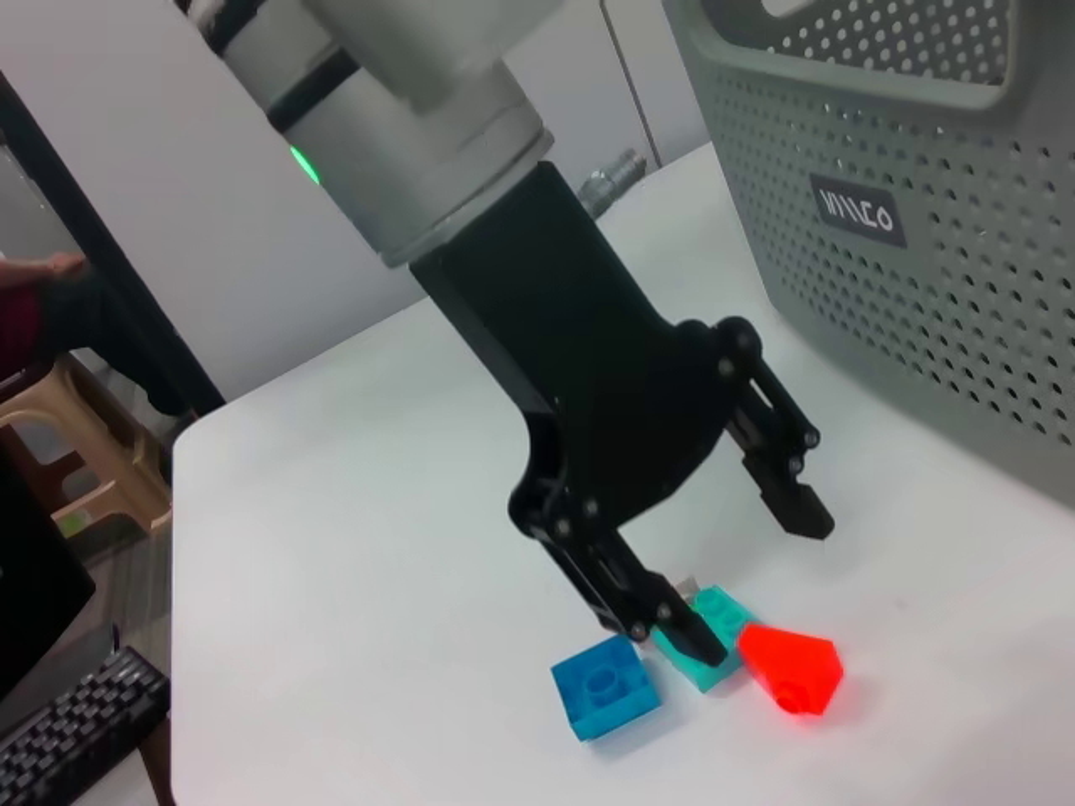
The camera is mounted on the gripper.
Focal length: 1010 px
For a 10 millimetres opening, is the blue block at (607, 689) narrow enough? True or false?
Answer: false
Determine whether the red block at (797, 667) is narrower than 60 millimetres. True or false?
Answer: true
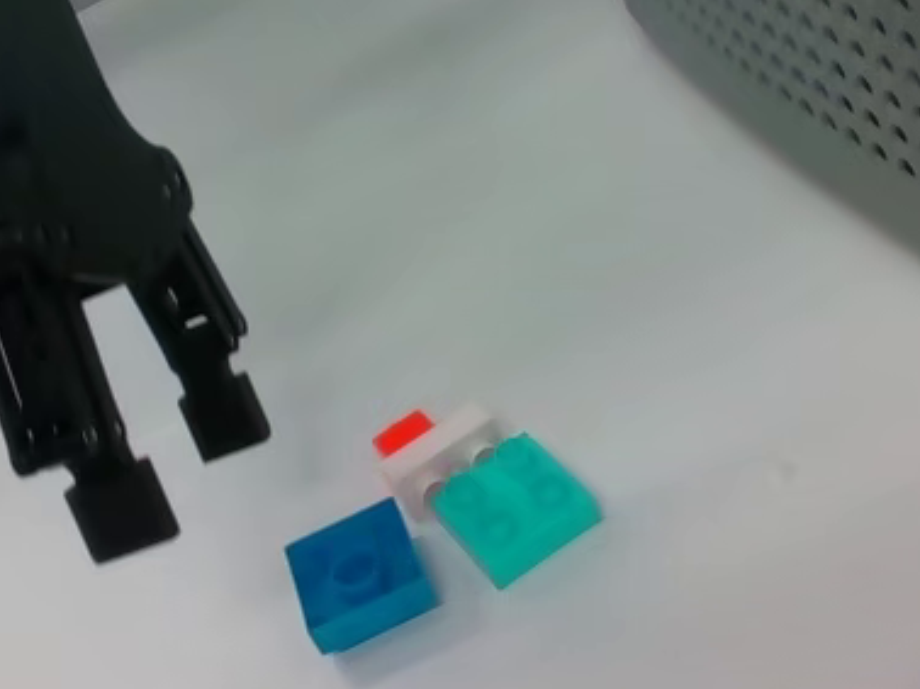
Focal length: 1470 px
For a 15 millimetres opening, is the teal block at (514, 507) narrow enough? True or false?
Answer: false
